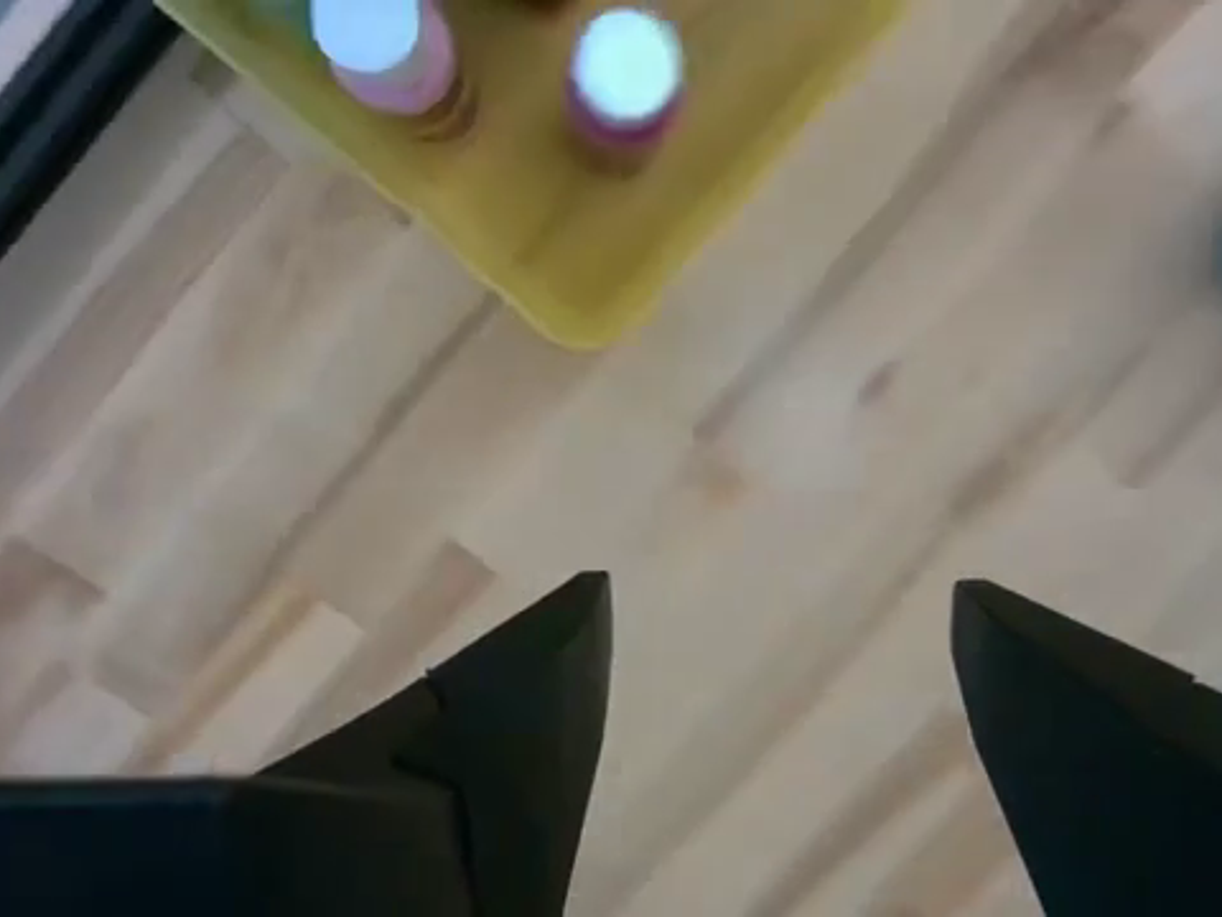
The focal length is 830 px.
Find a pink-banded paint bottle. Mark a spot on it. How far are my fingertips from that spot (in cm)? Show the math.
Where the fingertips would meet: at (786, 610), depth: about 11.0 cm
Pink-banded paint bottle: at (627, 72), depth: about 21.1 cm
Forward = object depth - fingertip depth = 21.1 - 11.0 = 10.1 cm
Right of the fingertips: about -3.1 cm
Down from the fingertips: about -12.0 cm
Straight-line distance = sqrt(forward^2 + right^2 + down^2) = sqrt(10.1^2 + (-3.1)^2 + (-12.0)^2) = 16.0 cm
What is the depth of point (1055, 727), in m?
0.081
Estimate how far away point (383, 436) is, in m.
0.319
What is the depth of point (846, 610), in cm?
36.3
